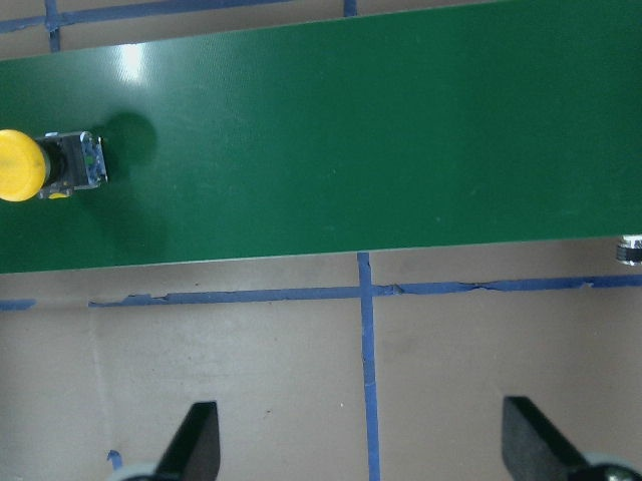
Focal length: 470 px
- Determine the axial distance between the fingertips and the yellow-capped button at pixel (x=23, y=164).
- ~115 millimeters
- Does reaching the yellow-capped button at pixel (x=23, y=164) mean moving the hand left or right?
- Left
